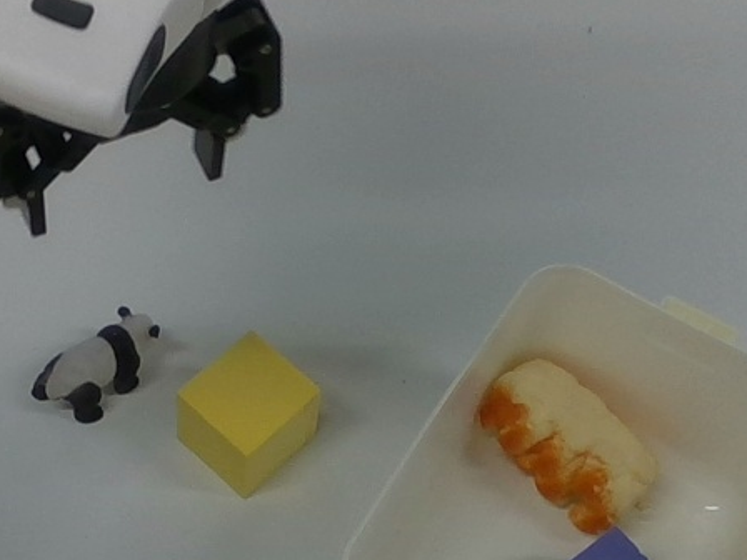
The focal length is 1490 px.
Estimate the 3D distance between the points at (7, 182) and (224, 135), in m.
0.106
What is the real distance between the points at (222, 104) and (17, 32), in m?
0.188
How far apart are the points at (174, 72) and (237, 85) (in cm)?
10.6
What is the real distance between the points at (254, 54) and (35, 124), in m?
0.101
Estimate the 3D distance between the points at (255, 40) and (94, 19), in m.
0.143
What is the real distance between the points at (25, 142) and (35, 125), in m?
0.016
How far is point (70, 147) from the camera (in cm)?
64.2
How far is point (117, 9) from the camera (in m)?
0.515
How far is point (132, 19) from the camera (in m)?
0.516
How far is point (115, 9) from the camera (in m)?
0.515
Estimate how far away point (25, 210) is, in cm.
69.5
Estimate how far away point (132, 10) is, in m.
0.516
